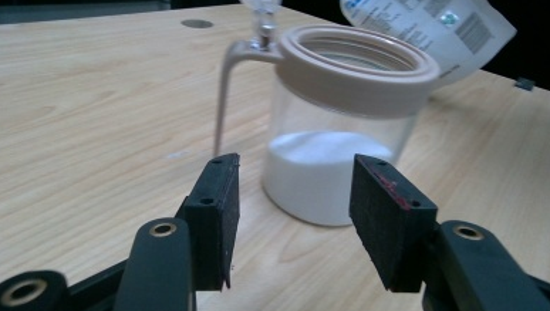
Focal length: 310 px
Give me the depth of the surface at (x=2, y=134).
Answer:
8.2in
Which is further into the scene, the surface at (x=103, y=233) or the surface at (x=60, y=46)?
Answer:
the surface at (x=60, y=46)
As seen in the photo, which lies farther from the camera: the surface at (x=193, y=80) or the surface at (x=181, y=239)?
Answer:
the surface at (x=193, y=80)
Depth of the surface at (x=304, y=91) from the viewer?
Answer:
5.5in
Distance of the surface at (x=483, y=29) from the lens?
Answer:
12.3in
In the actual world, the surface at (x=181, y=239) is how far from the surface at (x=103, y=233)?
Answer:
4.8in
